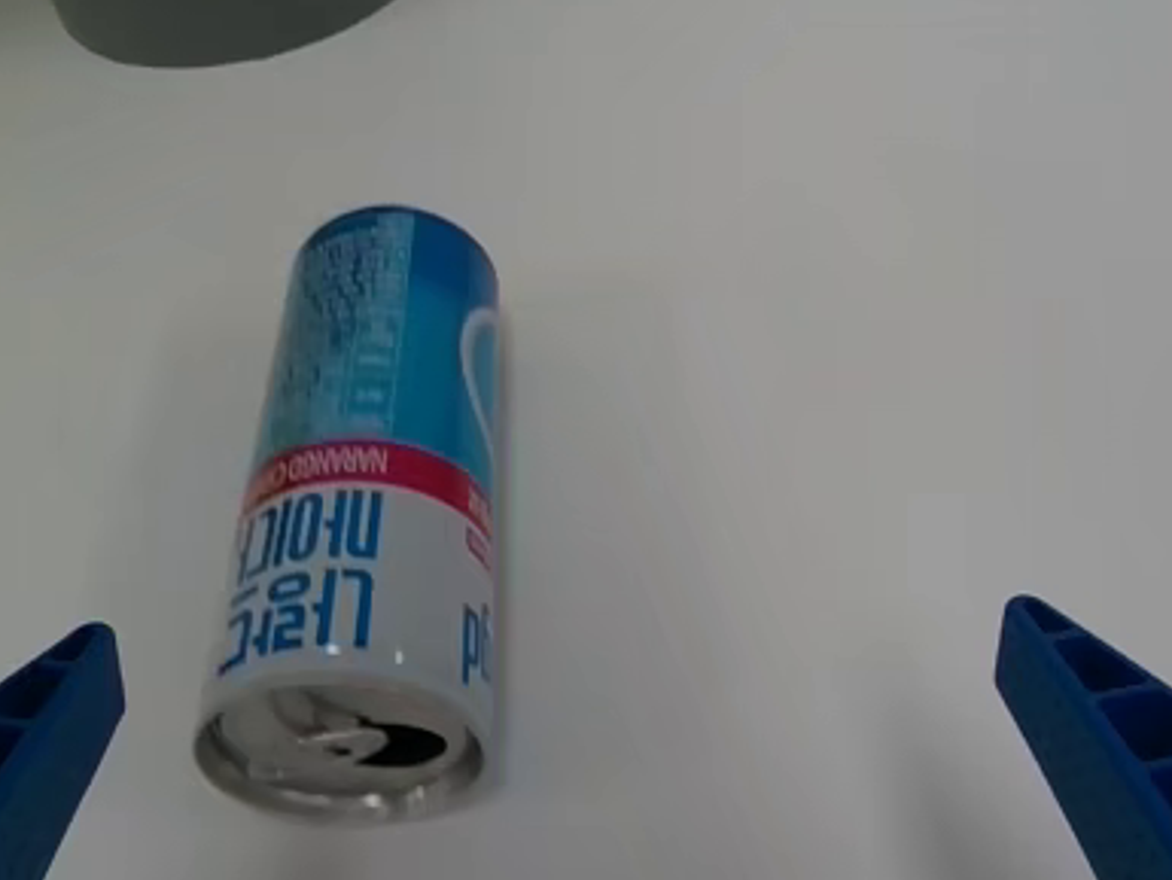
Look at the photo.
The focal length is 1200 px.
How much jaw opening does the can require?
5.1 cm.

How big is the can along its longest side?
13.5 cm.

